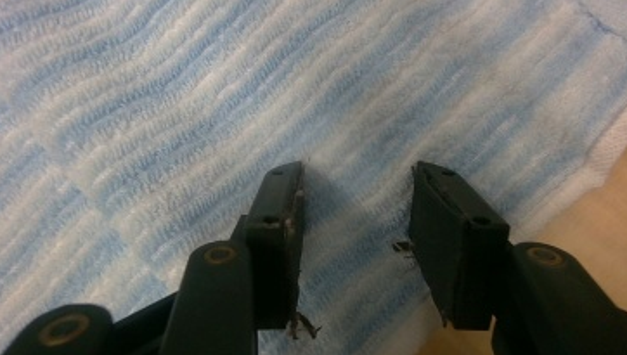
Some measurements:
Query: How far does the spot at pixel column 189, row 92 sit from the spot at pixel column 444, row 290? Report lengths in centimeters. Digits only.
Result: 10.0
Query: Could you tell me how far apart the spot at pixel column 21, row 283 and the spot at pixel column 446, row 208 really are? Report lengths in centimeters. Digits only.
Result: 12.9
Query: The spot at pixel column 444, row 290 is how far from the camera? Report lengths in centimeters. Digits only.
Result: 7.9
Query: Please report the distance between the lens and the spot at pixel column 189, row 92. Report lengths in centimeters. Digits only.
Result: 12.8
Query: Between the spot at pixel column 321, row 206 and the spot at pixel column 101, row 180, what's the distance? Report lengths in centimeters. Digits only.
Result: 6.6
